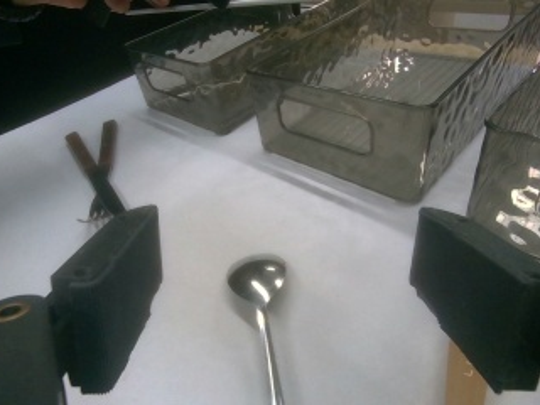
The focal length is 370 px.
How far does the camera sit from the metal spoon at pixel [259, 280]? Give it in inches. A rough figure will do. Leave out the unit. 9
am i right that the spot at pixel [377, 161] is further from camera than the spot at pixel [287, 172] no
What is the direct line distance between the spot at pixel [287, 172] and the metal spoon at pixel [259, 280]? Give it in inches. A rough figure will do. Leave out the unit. 5
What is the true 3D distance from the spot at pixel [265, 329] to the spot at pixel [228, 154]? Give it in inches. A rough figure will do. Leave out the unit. 8
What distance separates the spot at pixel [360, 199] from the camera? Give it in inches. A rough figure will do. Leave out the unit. 11
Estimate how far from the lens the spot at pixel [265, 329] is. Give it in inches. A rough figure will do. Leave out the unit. 8
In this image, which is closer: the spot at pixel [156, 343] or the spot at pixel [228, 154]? spot at pixel [156, 343]
